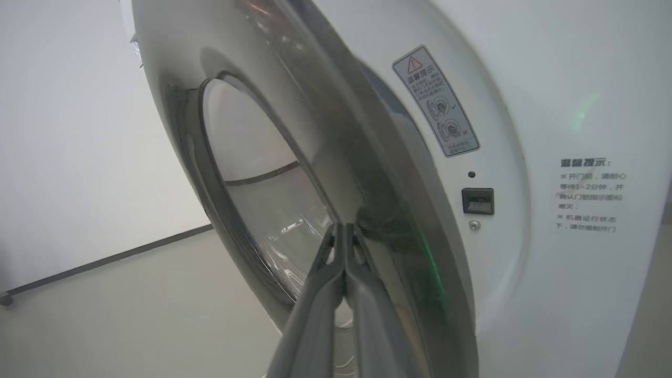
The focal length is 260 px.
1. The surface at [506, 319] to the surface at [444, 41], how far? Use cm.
~20.5 centimetres.
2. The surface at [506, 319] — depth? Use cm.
~19.3 centimetres.
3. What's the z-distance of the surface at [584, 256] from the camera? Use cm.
~14.1 centimetres.
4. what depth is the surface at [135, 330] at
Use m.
~0.896 metres.
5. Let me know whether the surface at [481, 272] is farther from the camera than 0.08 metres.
Yes.
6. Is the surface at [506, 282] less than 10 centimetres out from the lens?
No.
